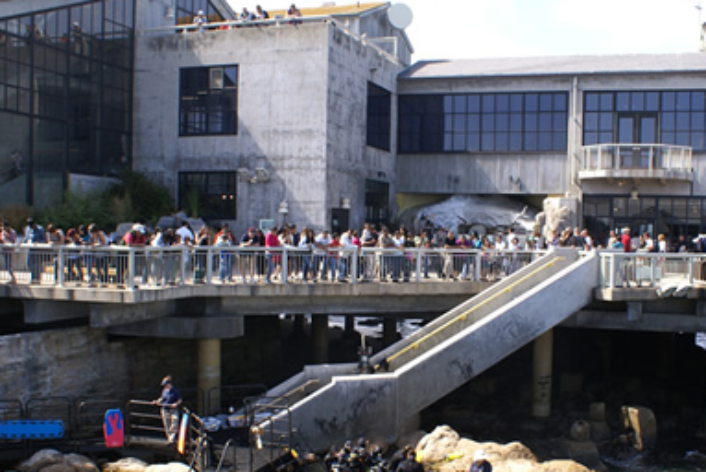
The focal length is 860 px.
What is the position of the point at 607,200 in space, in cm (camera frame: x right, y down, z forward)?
(1008, -143, 3341)

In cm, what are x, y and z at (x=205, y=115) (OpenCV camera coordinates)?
(-548, -449, 3270)

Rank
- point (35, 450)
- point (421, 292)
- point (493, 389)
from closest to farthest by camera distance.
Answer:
1. point (35, 450)
2. point (421, 292)
3. point (493, 389)

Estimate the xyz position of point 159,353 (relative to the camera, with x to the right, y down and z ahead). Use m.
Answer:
(-5.31, 3.23, 23.87)

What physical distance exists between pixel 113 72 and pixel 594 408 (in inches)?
836

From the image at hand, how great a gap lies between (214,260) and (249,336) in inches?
227

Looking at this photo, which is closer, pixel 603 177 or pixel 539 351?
pixel 539 351

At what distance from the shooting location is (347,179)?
32.1 metres

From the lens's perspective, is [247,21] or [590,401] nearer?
[590,401]

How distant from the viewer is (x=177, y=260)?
2085 centimetres

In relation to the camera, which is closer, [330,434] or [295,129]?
[330,434]

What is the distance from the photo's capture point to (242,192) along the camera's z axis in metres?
31.9

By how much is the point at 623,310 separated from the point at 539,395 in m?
3.42

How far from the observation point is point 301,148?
30.9 metres

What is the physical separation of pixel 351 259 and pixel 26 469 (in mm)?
8986

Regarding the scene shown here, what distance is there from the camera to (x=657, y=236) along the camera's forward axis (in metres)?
32.7

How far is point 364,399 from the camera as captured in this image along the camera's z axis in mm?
19680

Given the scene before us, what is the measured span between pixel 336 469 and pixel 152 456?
452 cm

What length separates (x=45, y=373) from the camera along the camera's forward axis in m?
20.6

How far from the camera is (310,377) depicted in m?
20.9

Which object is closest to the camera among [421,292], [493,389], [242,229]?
[421,292]

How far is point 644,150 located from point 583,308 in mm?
11244

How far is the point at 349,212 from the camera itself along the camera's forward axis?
3211 centimetres
